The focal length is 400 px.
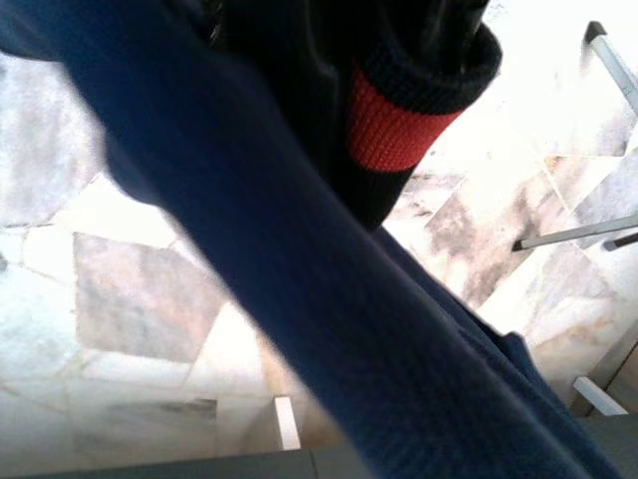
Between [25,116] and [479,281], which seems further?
[479,281]

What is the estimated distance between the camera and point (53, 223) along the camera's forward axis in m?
0.664

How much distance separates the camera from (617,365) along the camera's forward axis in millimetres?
1340

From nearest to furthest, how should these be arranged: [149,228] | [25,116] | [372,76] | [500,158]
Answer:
[372,76], [25,116], [149,228], [500,158]

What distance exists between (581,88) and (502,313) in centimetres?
57.1

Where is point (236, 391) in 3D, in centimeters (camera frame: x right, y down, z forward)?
(-20.3, 34.9, 93.5)

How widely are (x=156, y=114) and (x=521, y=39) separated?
0.874m

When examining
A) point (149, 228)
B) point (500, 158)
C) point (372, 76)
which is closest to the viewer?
point (372, 76)

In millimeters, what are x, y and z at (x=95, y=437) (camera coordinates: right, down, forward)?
(-513, 437, 883)

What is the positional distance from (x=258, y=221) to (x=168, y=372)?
0.907m

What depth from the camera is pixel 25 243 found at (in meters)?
0.667

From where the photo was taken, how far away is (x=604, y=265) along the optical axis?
3.623 ft

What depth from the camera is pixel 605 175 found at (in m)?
0.965

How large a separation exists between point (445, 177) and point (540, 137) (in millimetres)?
236

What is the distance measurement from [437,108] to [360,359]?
41 mm

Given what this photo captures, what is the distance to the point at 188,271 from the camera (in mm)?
777

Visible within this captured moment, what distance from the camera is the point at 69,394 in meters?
0.822

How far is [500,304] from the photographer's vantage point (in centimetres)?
105.3

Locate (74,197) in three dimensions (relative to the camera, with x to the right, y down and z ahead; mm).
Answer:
(-414, -78, 655)

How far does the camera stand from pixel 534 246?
0.941 m

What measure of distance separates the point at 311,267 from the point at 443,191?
32.97 inches

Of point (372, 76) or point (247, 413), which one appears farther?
point (247, 413)

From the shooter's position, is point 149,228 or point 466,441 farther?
point 149,228
